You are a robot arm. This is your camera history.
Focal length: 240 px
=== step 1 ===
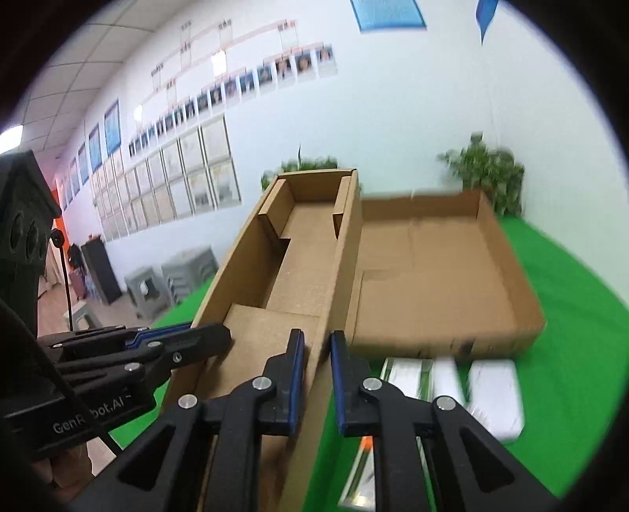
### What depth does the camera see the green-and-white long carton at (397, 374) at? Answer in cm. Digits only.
24.1

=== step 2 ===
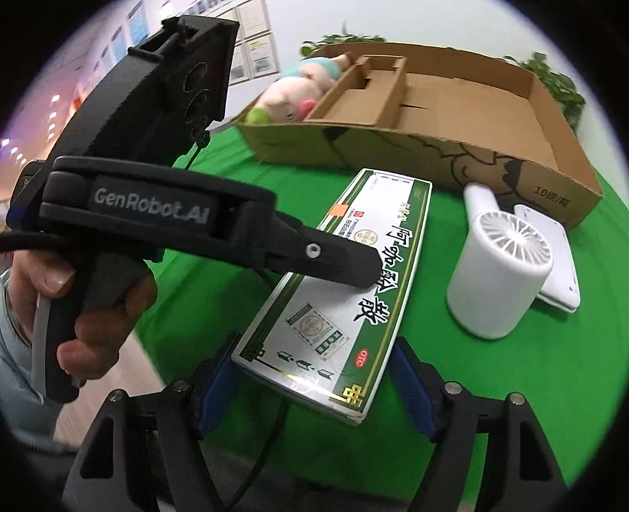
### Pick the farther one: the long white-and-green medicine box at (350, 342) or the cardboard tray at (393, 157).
cardboard tray

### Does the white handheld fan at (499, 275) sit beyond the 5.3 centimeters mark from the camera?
Yes.

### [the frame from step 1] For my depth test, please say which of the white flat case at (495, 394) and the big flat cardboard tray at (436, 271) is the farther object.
big flat cardboard tray

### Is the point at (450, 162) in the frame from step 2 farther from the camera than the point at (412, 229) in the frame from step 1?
No.

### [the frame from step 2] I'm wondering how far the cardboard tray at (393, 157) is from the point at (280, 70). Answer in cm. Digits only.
146.5

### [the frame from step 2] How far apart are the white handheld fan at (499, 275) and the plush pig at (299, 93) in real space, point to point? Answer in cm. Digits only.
29.4

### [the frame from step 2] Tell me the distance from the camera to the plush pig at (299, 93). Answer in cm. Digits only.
24.6

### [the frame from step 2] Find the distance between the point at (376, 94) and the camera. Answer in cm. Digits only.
25.7

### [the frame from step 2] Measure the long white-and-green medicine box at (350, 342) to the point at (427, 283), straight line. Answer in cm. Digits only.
9.0

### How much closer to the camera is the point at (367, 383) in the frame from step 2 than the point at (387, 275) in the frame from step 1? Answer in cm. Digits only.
31.1

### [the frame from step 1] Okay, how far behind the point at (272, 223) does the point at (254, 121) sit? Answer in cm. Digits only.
103.6

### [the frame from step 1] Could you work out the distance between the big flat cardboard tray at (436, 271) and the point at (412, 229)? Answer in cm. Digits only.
13.3

